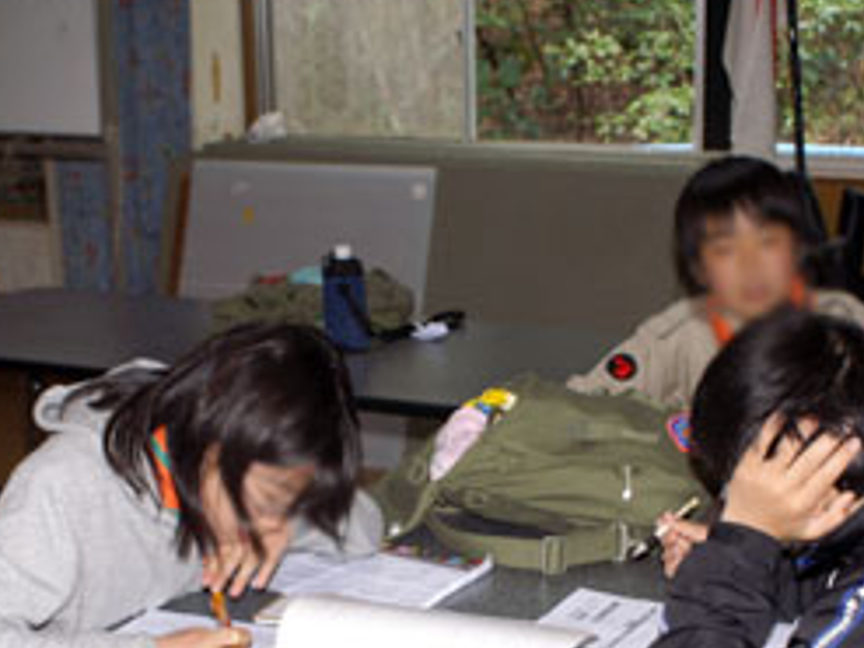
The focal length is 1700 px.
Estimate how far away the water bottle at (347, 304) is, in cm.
371.6
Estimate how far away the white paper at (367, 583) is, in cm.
239.2
